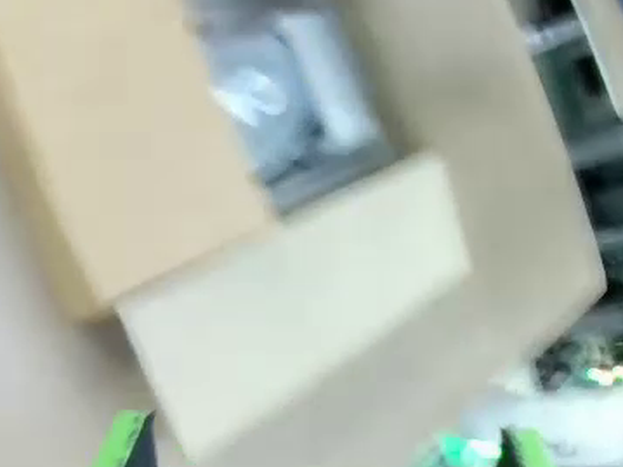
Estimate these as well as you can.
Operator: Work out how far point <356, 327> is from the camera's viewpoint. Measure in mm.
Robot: 510 millimetres.
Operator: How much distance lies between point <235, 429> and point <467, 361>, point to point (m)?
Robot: 0.388 metres.
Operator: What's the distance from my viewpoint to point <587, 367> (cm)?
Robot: 197.4 centimetres.
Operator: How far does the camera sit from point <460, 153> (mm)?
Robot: 787 millimetres.
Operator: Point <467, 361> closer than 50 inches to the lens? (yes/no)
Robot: Yes.
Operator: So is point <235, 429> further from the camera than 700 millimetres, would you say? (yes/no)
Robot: No.
